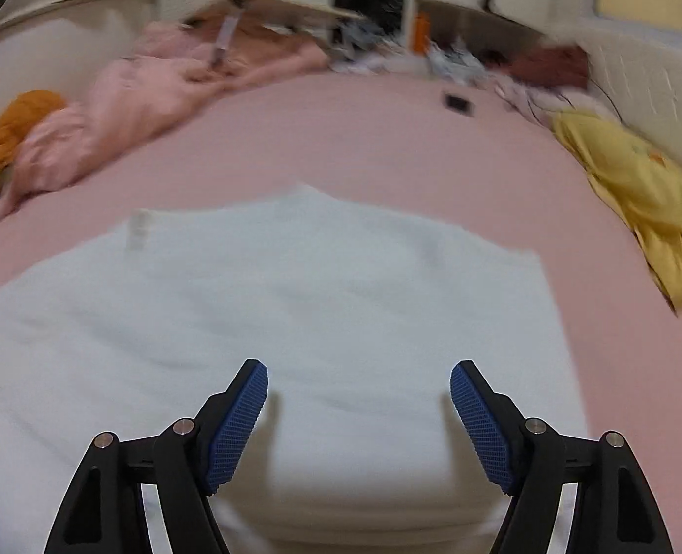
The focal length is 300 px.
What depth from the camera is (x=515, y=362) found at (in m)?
0.144

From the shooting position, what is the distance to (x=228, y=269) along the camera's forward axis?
197mm

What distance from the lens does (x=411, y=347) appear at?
0.513 ft

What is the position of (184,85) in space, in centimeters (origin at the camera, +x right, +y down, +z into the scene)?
(-32.7, -39.5, 47.0)

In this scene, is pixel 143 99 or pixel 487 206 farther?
pixel 143 99

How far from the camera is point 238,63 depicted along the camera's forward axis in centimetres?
67.3

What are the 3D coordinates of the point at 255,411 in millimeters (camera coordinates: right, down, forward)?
(-32, 49, 100)

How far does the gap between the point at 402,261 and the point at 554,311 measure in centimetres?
11.3

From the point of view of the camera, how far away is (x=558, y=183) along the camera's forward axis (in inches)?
13.85

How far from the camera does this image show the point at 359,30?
991 millimetres

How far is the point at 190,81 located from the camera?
1.651 feet

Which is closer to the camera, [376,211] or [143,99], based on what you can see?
[376,211]

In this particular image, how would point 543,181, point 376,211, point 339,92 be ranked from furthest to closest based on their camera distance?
point 339,92
point 543,181
point 376,211

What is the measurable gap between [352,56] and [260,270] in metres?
1.209

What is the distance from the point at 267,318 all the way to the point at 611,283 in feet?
1.009

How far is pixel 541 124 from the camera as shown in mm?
626

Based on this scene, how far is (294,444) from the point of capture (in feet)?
0.393

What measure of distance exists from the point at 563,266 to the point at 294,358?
0.791ft

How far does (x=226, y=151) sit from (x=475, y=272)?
0.347 m

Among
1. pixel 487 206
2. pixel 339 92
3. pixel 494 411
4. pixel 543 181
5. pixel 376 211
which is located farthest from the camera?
pixel 339 92

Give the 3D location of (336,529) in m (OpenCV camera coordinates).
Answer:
(-0.004, 0.103, 0.092)

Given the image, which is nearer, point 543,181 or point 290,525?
point 290,525

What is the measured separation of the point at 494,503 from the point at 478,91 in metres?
1.219
